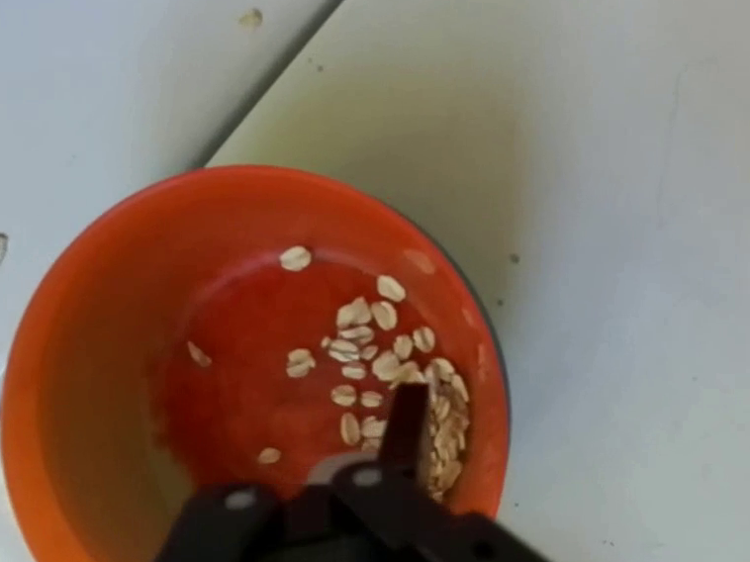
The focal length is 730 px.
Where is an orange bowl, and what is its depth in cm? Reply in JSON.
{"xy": [138, 419], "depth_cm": 20.3}
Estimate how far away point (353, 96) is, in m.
0.22
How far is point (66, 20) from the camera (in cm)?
21.6
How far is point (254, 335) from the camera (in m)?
0.21
